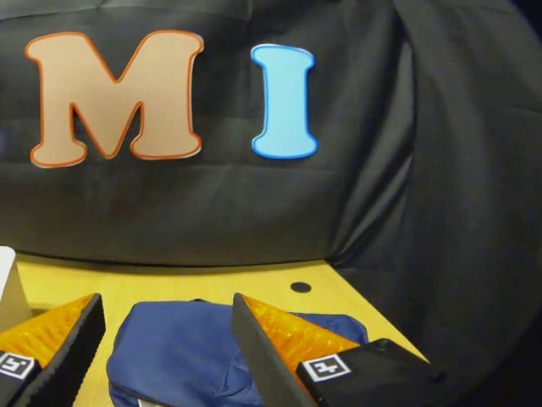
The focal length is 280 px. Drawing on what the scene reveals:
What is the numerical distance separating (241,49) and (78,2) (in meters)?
0.388

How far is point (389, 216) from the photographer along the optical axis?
0.879 metres

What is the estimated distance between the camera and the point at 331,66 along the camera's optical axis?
0.617 meters

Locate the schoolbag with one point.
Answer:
(174, 362)

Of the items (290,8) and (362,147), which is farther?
(362,147)

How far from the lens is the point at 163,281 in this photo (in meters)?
0.575

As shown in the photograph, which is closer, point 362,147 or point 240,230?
point 240,230

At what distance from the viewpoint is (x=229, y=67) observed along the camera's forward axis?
1.678ft

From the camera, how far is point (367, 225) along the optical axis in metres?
0.830

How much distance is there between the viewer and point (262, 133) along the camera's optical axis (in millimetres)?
588

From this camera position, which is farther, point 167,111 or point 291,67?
point 291,67

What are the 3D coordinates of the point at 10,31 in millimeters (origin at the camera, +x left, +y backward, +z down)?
(498, -251, -419)

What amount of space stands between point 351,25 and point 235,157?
1.884ft

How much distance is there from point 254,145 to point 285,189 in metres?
0.144

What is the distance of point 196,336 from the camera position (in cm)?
35.6

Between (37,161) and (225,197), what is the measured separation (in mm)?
417

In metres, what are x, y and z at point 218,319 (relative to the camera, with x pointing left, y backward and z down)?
(0.071, -0.409, 0.218)

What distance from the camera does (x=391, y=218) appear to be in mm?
887
